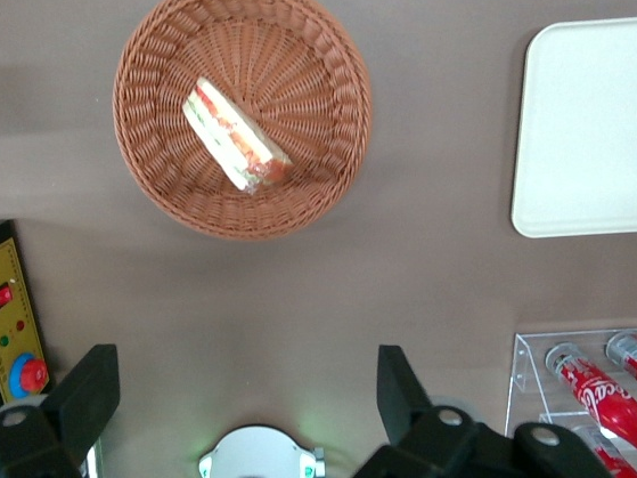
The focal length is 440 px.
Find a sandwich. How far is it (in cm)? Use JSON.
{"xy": [235, 137], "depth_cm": 45.9}
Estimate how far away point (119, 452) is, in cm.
72.4
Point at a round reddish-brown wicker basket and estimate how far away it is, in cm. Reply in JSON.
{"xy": [156, 56], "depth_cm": 50.4}
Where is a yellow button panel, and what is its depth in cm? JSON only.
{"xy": [6, 313], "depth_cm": 56.6}
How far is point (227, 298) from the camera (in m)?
0.631
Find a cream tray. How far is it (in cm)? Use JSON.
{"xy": [584, 124], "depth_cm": 54.9}
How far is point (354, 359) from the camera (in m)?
0.663
